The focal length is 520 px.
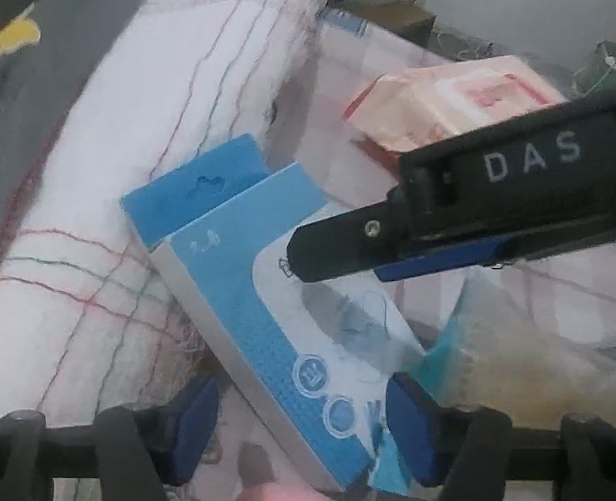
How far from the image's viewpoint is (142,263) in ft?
0.577

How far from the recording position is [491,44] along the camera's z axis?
1.670 meters

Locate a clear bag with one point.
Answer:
(529,357)

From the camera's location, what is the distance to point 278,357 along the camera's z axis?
0.583 feet

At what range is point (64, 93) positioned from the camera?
0.809 ft

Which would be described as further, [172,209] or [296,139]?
[296,139]

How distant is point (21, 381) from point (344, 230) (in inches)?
4.11

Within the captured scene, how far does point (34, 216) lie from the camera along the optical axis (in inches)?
7.01

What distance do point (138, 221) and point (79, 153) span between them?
0.054 meters

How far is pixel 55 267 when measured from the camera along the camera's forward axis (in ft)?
0.531

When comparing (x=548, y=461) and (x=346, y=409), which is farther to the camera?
(x=346, y=409)

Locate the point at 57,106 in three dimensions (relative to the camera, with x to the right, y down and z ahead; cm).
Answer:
(-12.6, -7.3, 23.7)

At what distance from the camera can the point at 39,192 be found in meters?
0.189

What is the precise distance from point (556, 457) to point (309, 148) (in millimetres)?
259

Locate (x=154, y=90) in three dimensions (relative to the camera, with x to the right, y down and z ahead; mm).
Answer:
(-74, -77, 237)

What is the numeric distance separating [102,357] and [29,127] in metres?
0.133

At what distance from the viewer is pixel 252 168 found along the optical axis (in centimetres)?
21.1
